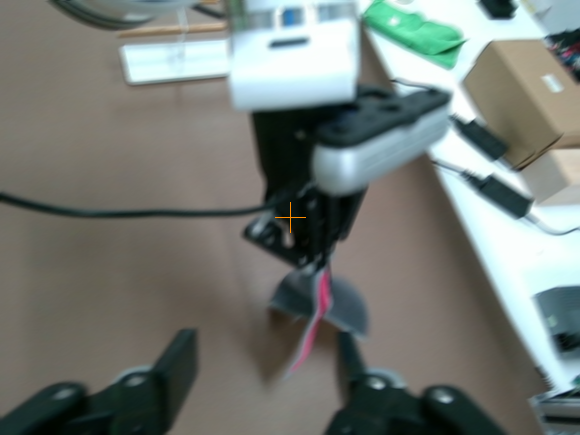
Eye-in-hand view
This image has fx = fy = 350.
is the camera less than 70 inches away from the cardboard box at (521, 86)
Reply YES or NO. YES
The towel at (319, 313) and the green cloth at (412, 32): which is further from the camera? the green cloth
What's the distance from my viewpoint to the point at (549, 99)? about 29.8 inches
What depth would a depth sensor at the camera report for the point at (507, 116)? about 32.1 inches
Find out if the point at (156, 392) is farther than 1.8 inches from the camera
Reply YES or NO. YES
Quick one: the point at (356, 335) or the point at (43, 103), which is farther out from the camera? the point at (43, 103)
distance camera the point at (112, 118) about 26.2 inches
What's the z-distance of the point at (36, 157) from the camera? about 23.5 inches
